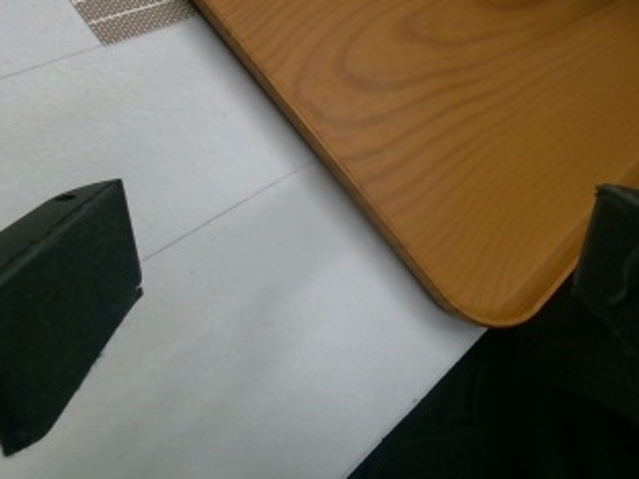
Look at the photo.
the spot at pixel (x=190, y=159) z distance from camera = 185 mm.
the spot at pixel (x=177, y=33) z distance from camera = 206 mm.
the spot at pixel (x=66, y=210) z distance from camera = 73 mm.
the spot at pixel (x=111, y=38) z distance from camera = 195 mm.
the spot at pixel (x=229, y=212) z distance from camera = 182 mm.
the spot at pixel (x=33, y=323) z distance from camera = 63 mm.
